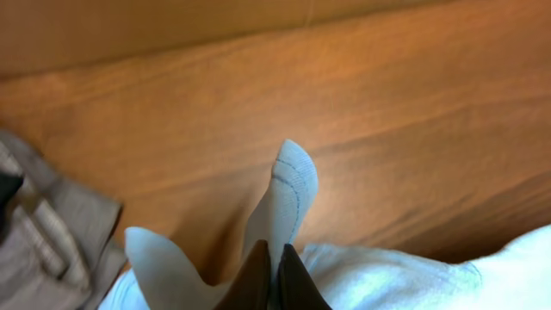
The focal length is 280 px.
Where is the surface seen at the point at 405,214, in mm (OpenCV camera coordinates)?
(141, 65, 305)

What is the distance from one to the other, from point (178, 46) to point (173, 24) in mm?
38

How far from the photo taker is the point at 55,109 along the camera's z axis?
31.2 centimetres

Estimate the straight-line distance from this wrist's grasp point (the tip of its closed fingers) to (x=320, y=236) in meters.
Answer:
0.210

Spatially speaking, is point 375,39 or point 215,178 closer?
point 215,178

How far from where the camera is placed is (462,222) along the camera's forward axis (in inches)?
12.09

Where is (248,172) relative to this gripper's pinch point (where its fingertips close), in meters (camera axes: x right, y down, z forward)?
(-0.030, -0.015, 0.212)

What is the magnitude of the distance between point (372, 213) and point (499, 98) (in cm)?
23.1

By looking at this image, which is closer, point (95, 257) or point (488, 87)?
point (95, 257)

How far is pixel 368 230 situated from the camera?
0.979 feet

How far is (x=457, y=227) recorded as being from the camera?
1.001ft

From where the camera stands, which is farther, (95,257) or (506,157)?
(506,157)

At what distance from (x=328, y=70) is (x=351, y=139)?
9.4 centimetres

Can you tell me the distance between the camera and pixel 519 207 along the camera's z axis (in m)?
0.316

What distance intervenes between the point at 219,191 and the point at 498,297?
0.930 feet

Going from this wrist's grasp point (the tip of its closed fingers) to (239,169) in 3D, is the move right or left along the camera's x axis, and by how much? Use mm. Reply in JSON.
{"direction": "left", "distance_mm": 40}

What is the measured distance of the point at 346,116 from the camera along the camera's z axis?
333mm

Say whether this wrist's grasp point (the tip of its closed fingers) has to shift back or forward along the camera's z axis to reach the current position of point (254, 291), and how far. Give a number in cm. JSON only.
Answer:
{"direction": "back", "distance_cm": 3.4}

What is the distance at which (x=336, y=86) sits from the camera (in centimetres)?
34.3

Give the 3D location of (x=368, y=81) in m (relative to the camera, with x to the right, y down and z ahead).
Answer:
(0.114, -0.093, 0.348)

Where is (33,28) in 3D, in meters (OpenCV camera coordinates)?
(-0.231, -0.120, 0.263)

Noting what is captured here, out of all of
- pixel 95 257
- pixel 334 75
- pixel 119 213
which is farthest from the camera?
pixel 334 75

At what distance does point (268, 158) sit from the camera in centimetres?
31.3

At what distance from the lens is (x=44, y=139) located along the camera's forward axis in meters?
0.302

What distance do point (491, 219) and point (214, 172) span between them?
31.2 centimetres

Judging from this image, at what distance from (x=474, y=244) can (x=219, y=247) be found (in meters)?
0.274

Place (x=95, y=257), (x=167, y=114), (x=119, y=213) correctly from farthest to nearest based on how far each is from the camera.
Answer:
(x=167, y=114) → (x=119, y=213) → (x=95, y=257)
